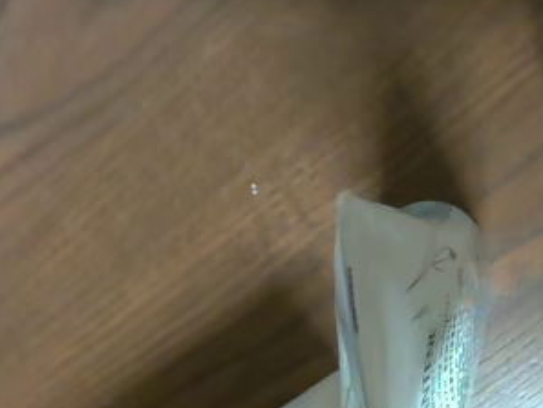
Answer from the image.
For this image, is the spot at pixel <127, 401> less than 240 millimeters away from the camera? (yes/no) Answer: No
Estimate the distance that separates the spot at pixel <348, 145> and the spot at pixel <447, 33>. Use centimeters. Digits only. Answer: 6.8
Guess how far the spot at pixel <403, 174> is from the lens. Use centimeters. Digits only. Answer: 27.4
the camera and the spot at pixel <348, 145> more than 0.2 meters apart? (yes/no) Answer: Yes
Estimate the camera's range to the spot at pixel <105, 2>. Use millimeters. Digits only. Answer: 326
